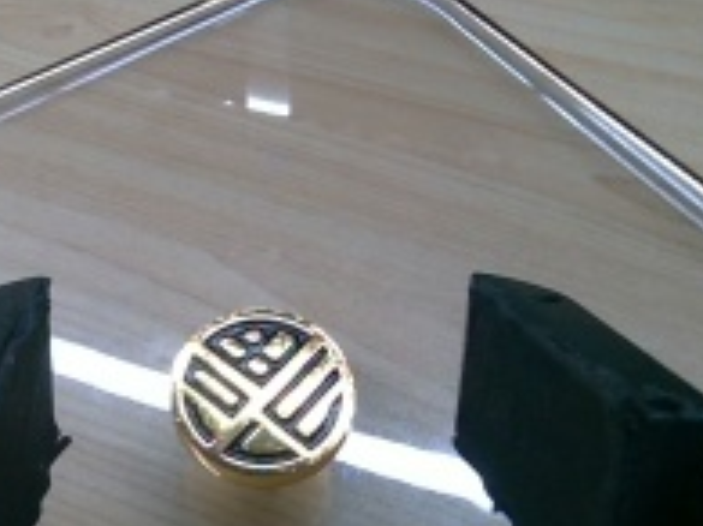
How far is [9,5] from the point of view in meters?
0.232

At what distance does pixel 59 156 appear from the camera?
0.199 metres

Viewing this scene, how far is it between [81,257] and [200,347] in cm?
5.9

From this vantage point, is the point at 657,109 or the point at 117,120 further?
the point at 657,109

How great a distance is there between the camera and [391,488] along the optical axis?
0.533 feet

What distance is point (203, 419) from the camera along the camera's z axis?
133 mm

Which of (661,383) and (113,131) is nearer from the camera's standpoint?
(661,383)

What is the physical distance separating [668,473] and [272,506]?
0.331ft

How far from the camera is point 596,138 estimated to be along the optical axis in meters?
0.225

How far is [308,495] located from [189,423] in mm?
38

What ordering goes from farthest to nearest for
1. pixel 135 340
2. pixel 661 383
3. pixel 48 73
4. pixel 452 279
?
pixel 48 73 > pixel 452 279 > pixel 135 340 > pixel 661 383

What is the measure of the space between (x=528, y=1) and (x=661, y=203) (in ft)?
0.264

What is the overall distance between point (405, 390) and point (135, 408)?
5.9 centimetres

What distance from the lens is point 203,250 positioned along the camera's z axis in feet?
0.620

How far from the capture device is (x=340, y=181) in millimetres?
206

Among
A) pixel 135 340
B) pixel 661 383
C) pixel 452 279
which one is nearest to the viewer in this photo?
pixel 661 383

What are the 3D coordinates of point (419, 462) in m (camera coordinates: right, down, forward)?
(0.013, 0.041, 0.166)

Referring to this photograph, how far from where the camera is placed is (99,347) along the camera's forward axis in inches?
6.71

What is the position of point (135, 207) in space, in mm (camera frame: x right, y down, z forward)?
(-55, -14, 194)

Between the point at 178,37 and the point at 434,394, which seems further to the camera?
the point at 178,37

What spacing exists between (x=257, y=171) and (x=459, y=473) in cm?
9.0

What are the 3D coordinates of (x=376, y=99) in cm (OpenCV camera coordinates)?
(0.6, -4.6, 22.5)

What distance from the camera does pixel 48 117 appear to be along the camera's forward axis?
0.207 m
